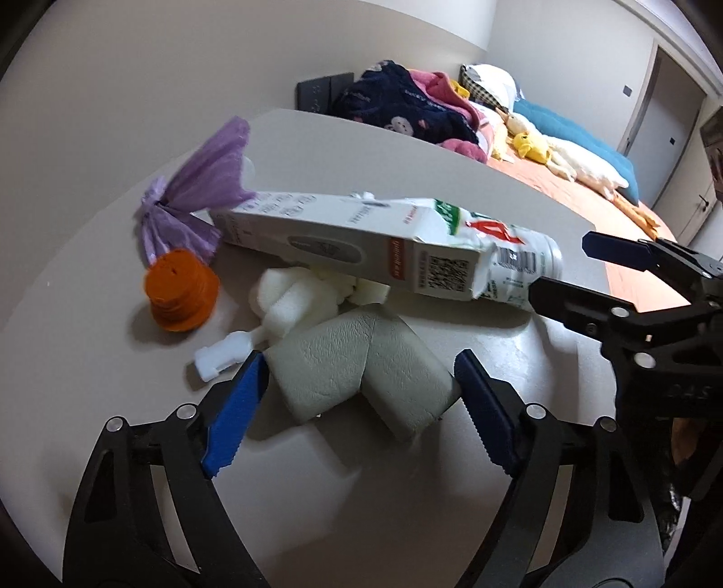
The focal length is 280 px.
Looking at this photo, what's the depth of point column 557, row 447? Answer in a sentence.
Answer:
The image puts point column 557, row 447 at a depth of 53 mm.
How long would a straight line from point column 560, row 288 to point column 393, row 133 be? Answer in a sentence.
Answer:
In the real scene, point column 560, row 288 and point column 393, row 133 are separated by 299 mm, point to point.
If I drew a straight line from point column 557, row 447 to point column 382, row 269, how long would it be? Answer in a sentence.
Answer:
Going straight from point column 557, row 447 to point column 382, row 269 covers 94 mm.
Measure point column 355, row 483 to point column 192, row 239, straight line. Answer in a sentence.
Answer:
The straight-line distance between point column 355, row 483 and point column 192, row 239 is 163 mm.
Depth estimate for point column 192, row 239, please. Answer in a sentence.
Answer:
The distance from the camera to point column 192, row 239 is 151 mm.
